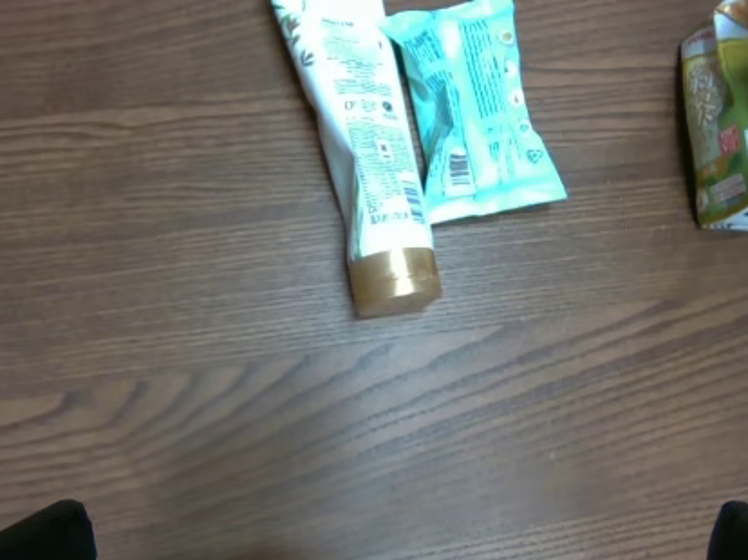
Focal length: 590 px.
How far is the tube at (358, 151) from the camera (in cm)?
33.3
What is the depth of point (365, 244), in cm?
30.6
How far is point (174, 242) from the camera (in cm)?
34.0
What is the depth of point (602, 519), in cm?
35.0
